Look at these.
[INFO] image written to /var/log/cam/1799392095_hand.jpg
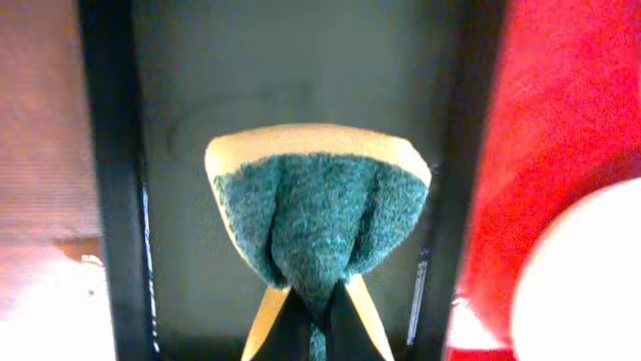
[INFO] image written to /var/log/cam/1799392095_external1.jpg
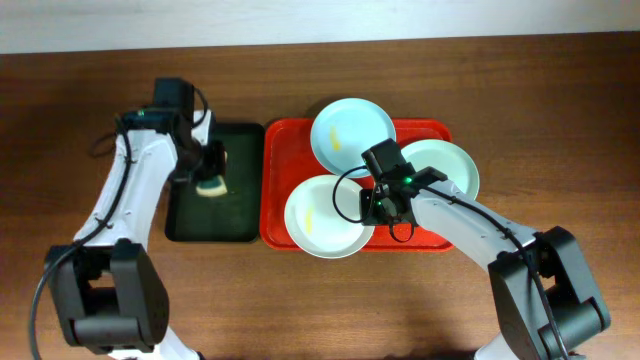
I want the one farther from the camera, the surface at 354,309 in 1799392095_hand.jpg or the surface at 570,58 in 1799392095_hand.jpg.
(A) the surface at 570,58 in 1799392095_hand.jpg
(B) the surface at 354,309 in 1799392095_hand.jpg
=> A
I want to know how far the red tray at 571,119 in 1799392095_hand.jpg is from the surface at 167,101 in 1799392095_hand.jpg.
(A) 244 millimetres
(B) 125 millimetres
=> A
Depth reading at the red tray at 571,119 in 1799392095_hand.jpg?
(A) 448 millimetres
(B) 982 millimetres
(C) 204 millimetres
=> C
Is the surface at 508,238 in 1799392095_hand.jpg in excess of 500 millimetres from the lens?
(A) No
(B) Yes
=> A
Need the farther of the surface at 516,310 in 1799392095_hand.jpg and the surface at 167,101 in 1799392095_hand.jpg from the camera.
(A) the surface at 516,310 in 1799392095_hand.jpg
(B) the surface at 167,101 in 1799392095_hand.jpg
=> A
